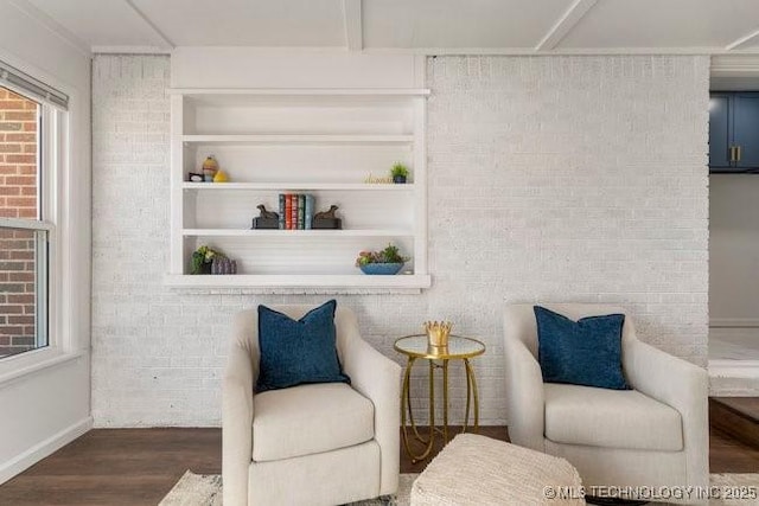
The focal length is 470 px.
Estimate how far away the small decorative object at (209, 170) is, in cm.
309.0
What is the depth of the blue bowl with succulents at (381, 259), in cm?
305.1
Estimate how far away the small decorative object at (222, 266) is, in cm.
303.7
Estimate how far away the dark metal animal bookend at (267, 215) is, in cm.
305.9
